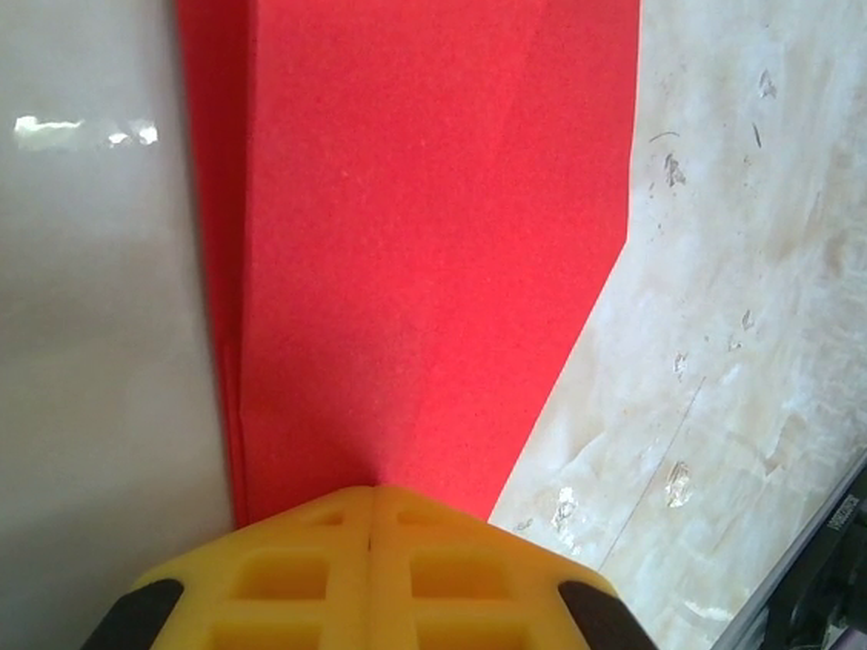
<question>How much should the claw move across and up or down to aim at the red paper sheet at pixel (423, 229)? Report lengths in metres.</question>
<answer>right: 0.008m / up: 0.041m</answer>
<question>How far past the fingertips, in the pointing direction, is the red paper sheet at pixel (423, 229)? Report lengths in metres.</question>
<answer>about 0.016m</answer>
